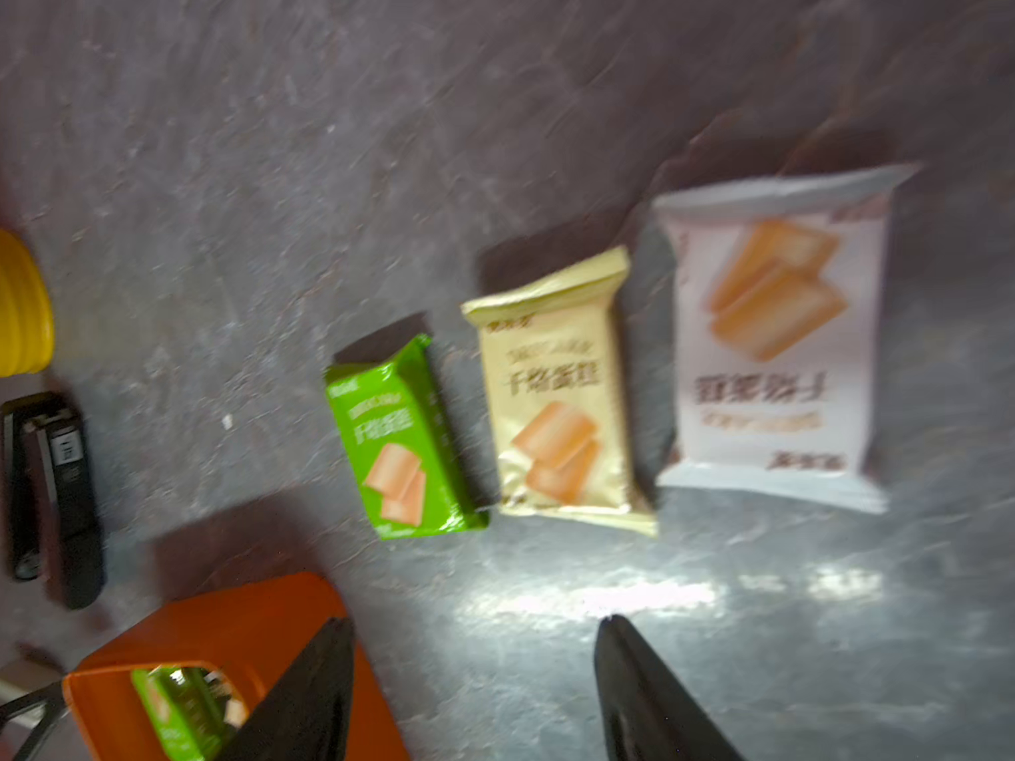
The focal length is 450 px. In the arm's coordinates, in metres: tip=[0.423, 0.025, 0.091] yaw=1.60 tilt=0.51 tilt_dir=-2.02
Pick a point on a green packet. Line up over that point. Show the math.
Green packet: pixel (385, 403)
Spot straight below the gripper: (557, 510)
Error right in the picture ≈ -0.068 m
Error up in the picture ≈ 0.026 m
Picture right, in the arm's axes = (cos(yaw), sin(yaw)) = (cos(1.60), sin(1.60)) = (-0.029, 1.000)
Picture up, in the arm's axes = (-sin(yaw), cos(yaw)) = (-1.000, -0.029)
Move = error right · picture right + error up · picture up = -0.068 · (-0.029, 1.000) + 0.026 · (-1.000, -0.029) = (-0.024, -0.069) m
New position = tip + move = (0.423, 0.025) + (-0.024, -0.069) = (0.399, -0.044) m
Length of the move = √((-0.024)² + (-0.069)²) = 0.073 m
Lined up already (within 0.02 m)? 0.073 ≥ 0.02, so no
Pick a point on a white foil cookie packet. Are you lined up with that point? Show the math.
White foil cookie packet: pixel (776, 242)
Spot straight below the gripper: (557, 510)
Error right in the picture ≈ 0.051 m
Error up in the picture ≈ 0.080 m
Picture right, in the arm's axes = (cos(yaw), sin(yaw)) = (cos(1.60), sin(1.60)) = (-0.029, 1.000)
Picture up, in the arm's axes = (-sin(yaw), cos(yaw)) = (-1.000, -0.029)
Move = error right · picture right + error up · picture up = 0.051 · (-0.029, 1.000) + 0.080 · (-1.000, -0.029) = (-0.081, 0.049) m
New position = tip + move = (0.423, 0.025) + (-0.081, 0.049) = (0.342, 0.074) m
Length of the move = √((-0.081)² + 0.049²) = 0.095 m
Lined up (within 0.02 m)? 0.095 ≥ 0.02, so no
